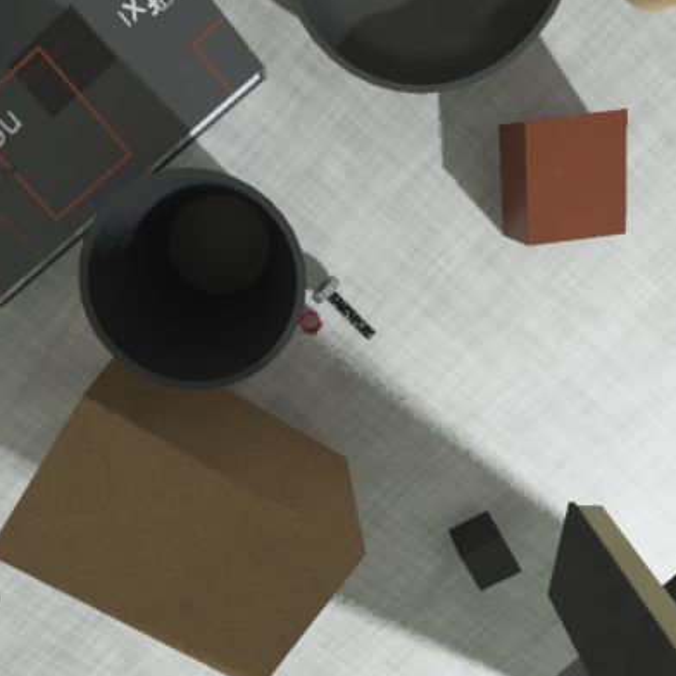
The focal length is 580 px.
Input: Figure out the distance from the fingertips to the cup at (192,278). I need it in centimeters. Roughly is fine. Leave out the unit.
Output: 18
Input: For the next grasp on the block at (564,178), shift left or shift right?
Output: right
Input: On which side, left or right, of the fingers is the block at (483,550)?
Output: right
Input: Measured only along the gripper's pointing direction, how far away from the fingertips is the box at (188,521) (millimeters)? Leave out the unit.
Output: 94
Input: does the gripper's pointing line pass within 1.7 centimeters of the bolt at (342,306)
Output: No
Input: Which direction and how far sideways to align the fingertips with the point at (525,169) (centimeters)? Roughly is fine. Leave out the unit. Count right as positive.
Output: 10
